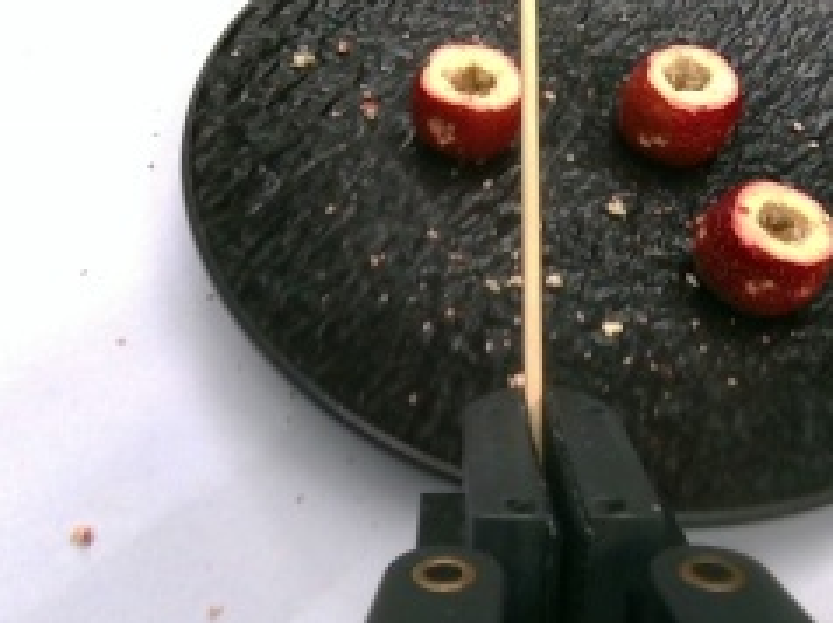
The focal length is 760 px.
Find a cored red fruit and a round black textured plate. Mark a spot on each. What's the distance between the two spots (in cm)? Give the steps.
Cored red fruit: at (768, 229), depth ≈ 18.1 cm
Round black textured plate: at (358, 236), depth ≈ 18.2 cm
Gap across the image ≈ 9.8 cm
Depth gap = 18.2 - 18.1 = 0.1 cm
Straight-line distance = sqrt(gap across the image^2 + depth gap^2) = sqrt(9.8^2 + 0.1^2) = 9.8 cm
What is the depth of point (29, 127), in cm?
20.8
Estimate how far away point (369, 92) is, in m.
0.21
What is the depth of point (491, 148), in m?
0.20
